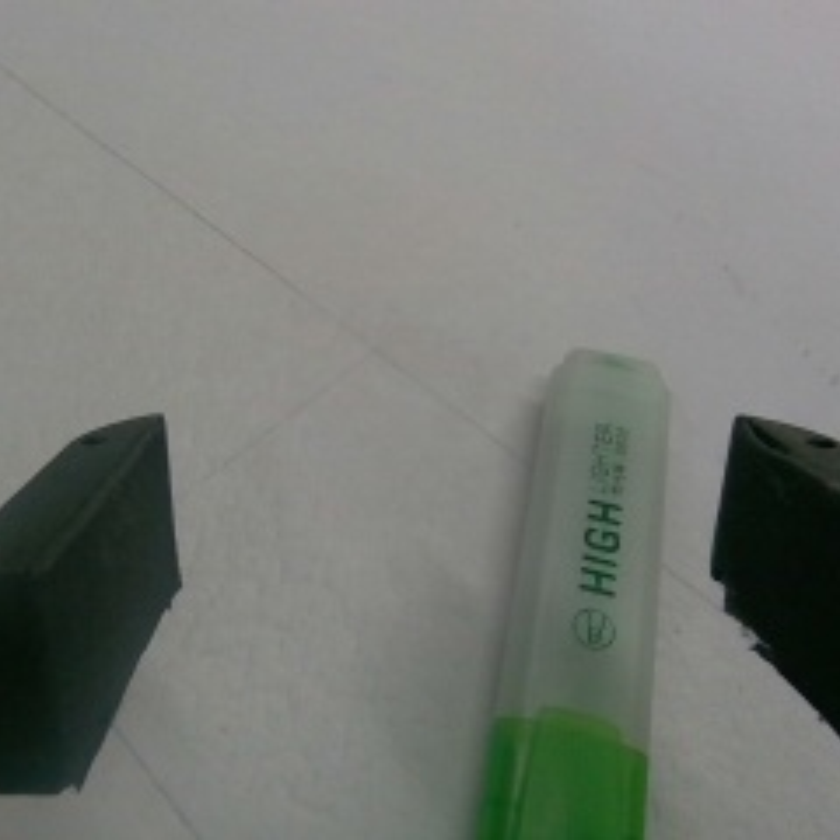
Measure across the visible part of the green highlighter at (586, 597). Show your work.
Physical size ≈ 2.5 cm
Opposite edges: (514, 593), (657, 601)
Apparent size = √((657 - 514)² + (601 - 593)²) = 143 px
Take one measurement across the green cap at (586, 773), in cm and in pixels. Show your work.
Physical size ≈ 2.4 cm
Opposite edges: (488, 773), (645, 773)
Apparent size = 645 - 488 = 157 px
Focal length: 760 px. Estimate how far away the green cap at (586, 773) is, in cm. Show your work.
Depth = focal length · physical size / apparent size = 760 · 2.4 / 157 = 11.6 cm
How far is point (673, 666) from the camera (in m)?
0.140
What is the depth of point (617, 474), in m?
0.147
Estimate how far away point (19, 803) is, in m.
0.120
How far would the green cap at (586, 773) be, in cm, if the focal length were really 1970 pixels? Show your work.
Depth = focal length · physical size / apparent size = 1970 · 2.4 / 157 = 30.1 cm
